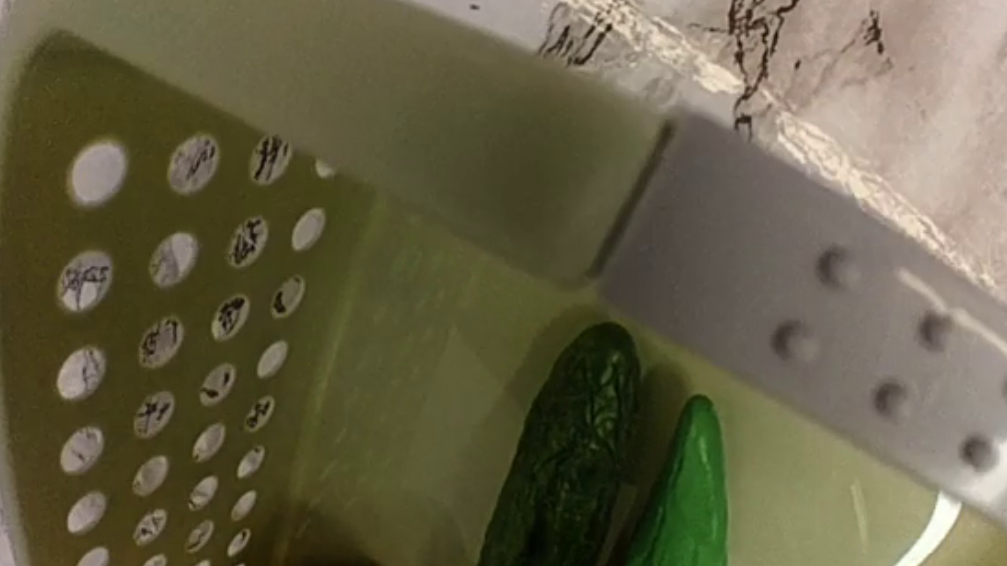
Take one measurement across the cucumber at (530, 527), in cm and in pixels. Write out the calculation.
Physical span ≈ 2.2 cm
Opposite edges: (492, 514), (600, 551)
Span in pixels = sqrt((600 - 492)^2 + (551 - 514)^2) = 114 px
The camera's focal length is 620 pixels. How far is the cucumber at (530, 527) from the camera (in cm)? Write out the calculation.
Depth = focal length * physical span / span in pixels = 620 * 2.2 / 114 = 12.0 cm
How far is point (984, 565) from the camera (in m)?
0.113
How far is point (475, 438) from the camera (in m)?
0.134
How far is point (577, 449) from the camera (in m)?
0.108
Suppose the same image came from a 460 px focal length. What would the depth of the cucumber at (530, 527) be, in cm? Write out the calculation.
Depth = focal length * physical span / span in pixels = 460 * 2.2 / 114 = 8.9 cm
